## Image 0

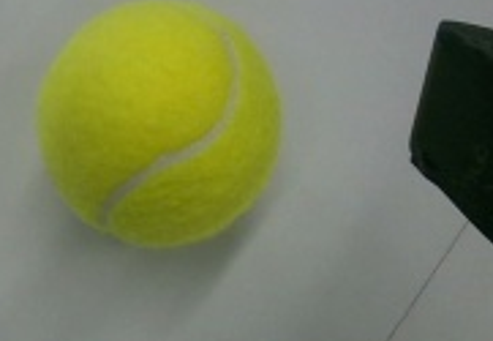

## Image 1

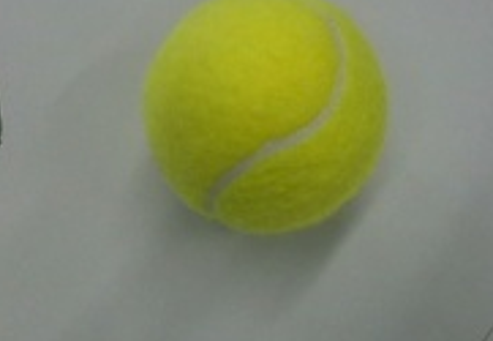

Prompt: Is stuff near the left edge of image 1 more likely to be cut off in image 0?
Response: yes

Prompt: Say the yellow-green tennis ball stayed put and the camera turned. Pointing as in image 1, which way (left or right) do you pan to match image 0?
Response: right

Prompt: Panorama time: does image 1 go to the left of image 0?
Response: yes

